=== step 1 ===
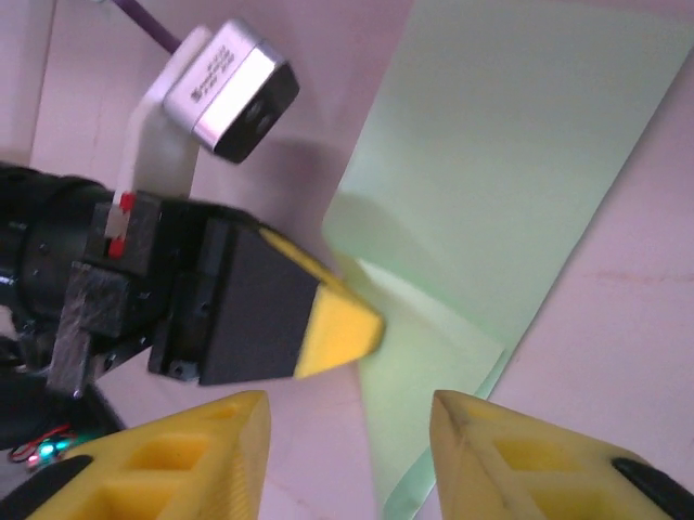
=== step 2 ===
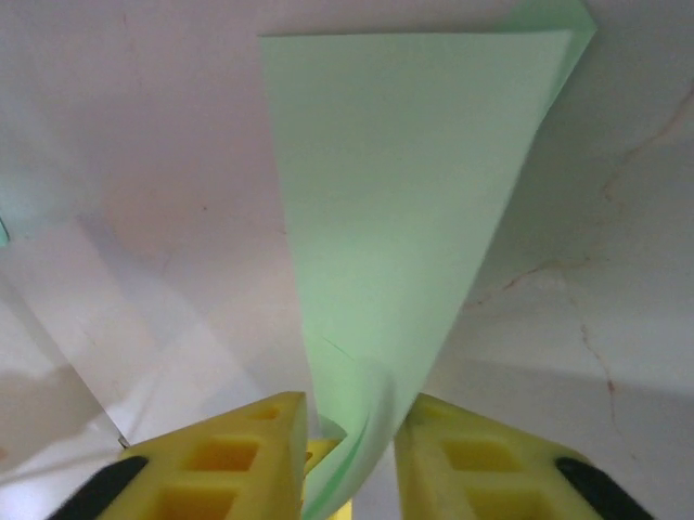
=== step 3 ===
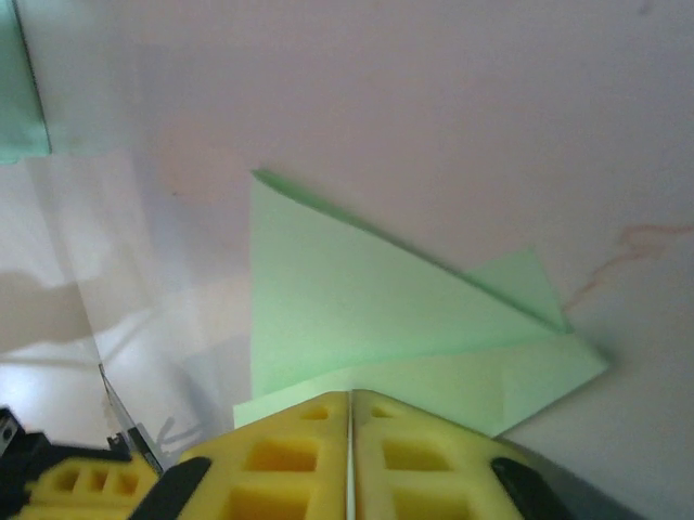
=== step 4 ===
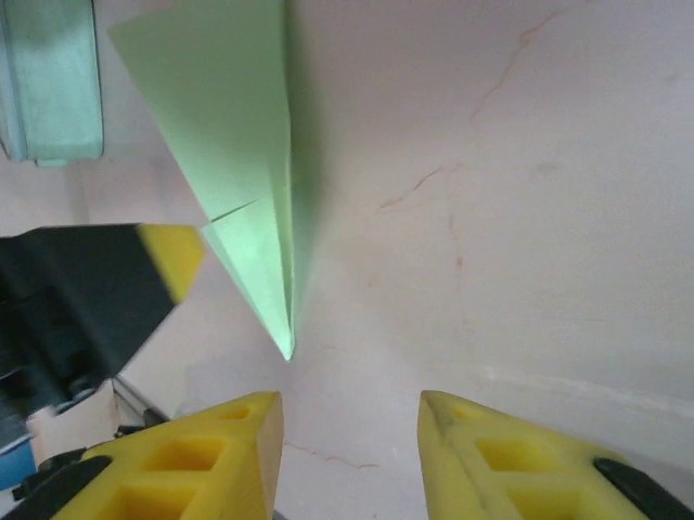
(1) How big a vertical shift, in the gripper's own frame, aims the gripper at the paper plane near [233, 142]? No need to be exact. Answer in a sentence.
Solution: Move 3 cm up.
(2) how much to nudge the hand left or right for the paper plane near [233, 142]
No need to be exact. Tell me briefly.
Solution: 6 cm left, roughly.
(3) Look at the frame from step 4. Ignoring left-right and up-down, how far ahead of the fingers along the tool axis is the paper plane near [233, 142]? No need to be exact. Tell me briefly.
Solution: Approximately 15 cm.
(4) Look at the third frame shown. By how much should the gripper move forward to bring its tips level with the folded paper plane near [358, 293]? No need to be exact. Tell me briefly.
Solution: 1 cm.
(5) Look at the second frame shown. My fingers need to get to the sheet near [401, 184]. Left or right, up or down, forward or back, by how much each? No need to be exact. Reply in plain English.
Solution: To get to the sheet near [401, 184]: 1 cm right, 4 cm up and 4 cm forward.
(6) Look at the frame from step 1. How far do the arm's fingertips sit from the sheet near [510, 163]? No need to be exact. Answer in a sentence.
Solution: It's 10 cm.
